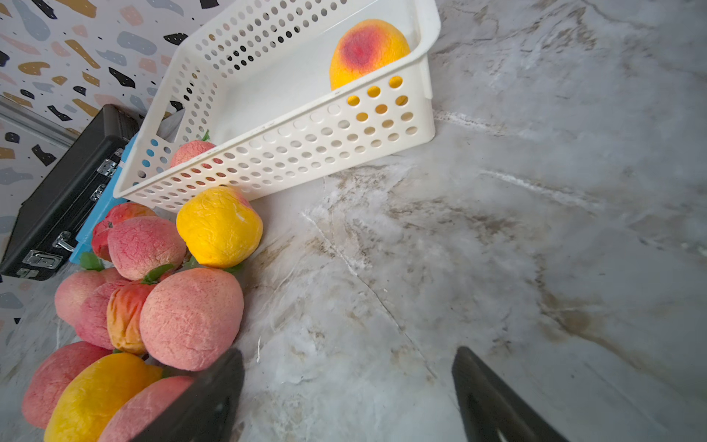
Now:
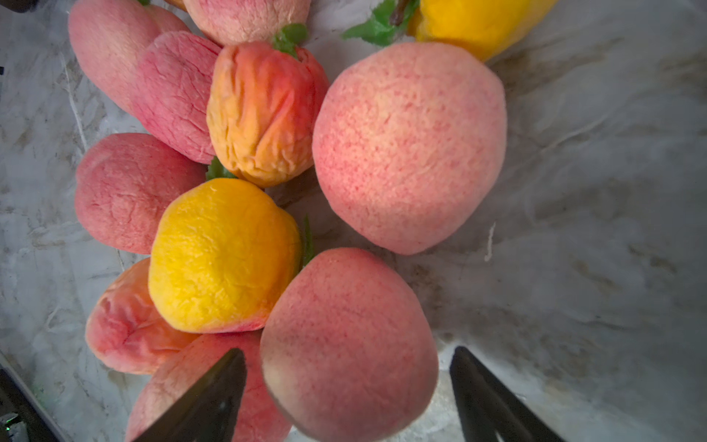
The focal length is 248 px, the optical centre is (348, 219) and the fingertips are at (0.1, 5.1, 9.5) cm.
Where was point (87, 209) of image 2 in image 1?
[28, 399]
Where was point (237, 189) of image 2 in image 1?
[114, 358]
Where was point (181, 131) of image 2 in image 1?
[97, 334]
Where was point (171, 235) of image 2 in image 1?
[65, 394]
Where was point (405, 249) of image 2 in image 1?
[197, 367]
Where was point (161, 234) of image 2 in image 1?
[61, 397]
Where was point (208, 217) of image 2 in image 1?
[87, 377]
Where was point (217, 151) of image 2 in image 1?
[111, 340]
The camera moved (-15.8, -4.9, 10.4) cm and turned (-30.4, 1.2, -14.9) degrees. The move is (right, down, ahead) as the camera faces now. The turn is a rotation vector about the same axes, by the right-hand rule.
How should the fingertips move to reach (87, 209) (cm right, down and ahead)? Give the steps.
Match in image 1: (28, 399)
Lens distortion: small, but non-square pixels can throw off triangulation
Estimated depth: about 12.9 cm
Right of the camera = (x - centre x) * depth / focal length = (87 - 348) * 12.9 / 248 = -13.6 cm
Down from the camera = (y - centre y) * depth / focal length = (209 - 219) * 12.9 / 248 = -0.5 cm
From the fingertips = (right, down, depth) - fingertips = (-13.6, -0.5, 12.9) - (0.1, 5.1, 9.5) = (-13.7, -5.6, 3.4) cm
If I closed now, would that point be between the fingertips? no
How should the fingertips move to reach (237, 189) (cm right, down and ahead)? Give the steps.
Match in image 1: (114, 358)
Lens distortion: small
Without the rotation = (114, 358) rotated by (30.4, -1.2, 14.9) degrees = (113, 157)
Parallax in x = 113 - 237 = -124 px
Pixels from centre = 113 - 348 = -235 px
Depth = (focal length * move right - pixels from centre * move ahead) / parallax = (248 * (-15.8) - (-235) * 10.4) / (-124) = (-3918.4 - (-2444)) / (-124) = -1474.4 / (-124) = 11.9 cm
Right of the camera = (x - centre x) * depth / focal length = (237 - 348) * 11.9 / 248 = -5.3 cm
Down from the camera = (y - centre y) * depth / focal length = (189 - 219) * 11.9 / 248 = -1.4 cm
From the fingertips = (right, down, depth) - fingertips = (-5.3, -1.4, 11.9) - (0.1, 5.1, 9.5) = (-5.4, -6.5, 2.4) cm
If I closed now, would that point be between the fingertips? no
